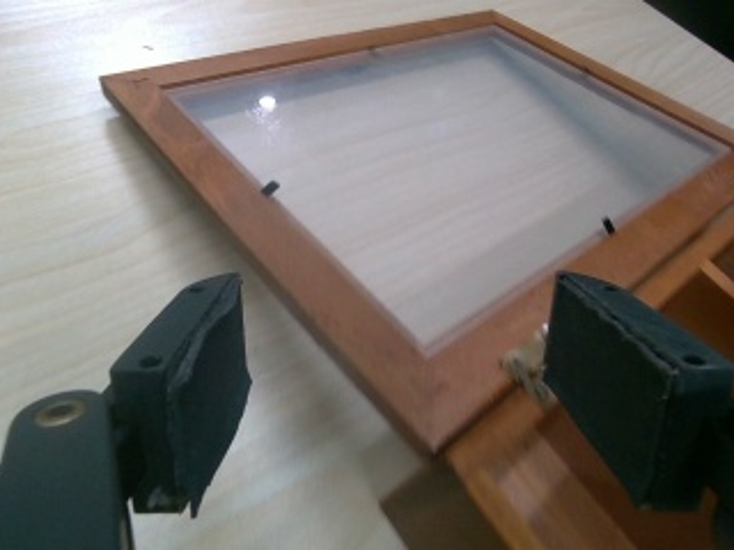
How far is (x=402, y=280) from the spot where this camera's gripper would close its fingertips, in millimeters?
90

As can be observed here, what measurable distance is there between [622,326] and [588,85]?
12.70 inches

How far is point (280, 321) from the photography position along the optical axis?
176mm

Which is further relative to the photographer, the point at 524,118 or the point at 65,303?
the point at 524,118

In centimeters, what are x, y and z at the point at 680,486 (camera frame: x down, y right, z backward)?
(2.9, 4.3, -6.9)

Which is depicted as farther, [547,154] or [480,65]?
[480,65]

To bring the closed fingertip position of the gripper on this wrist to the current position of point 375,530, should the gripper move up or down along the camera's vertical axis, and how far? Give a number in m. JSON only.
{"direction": "down", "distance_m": 0.068}

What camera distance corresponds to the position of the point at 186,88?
0.224 metres

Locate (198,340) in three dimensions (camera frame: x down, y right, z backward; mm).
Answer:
(10, -26, -75)

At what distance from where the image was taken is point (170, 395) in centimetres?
6.5

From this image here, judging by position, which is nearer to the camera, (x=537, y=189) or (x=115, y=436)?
(x=115, y=436)

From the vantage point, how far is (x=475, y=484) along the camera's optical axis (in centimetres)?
9.5

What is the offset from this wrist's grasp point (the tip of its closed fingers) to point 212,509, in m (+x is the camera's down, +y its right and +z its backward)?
(0.058, -0.049, -0.023)

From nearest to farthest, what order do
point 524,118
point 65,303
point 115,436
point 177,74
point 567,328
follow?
point 115,436
point 567,328
point 65,303
point 177,74
point 524,118

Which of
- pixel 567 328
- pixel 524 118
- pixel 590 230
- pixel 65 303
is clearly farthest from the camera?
pixel 524 118

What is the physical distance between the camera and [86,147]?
0.196m

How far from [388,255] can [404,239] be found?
0.042ft

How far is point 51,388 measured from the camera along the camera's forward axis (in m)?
0.142

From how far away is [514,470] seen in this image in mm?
166

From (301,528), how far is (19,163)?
167 millimetres

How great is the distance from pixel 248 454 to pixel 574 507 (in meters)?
0.106

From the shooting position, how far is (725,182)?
8.98 inches

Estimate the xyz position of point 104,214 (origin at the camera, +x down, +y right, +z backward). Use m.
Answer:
(-0.023, -0.098, -0.181)

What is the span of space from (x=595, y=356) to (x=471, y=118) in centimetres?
23.0

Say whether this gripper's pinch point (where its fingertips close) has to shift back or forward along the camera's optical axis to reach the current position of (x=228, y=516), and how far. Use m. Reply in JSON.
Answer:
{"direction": "forward", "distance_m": 0.023}

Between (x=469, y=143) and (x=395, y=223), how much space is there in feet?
0.267

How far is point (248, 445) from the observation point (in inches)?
5.88
